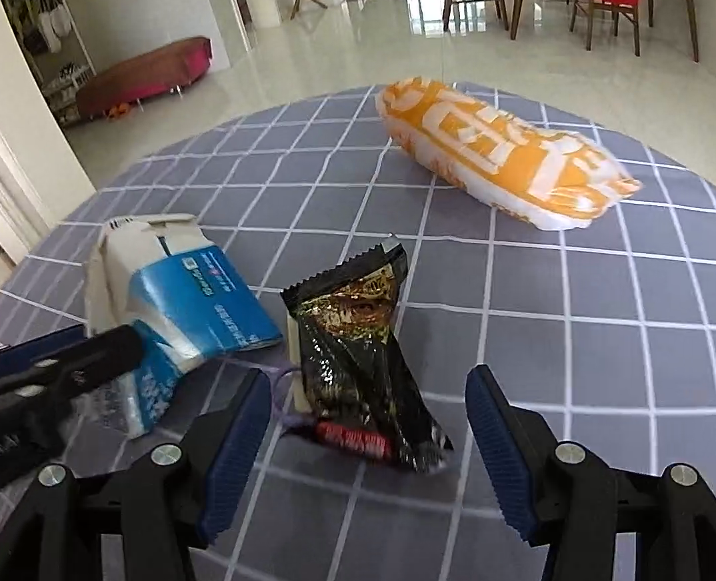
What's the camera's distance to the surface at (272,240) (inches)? 7.9 inches
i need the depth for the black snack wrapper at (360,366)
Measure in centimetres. 13.1 centimetres
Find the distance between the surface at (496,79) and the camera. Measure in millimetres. 1786 millimetres
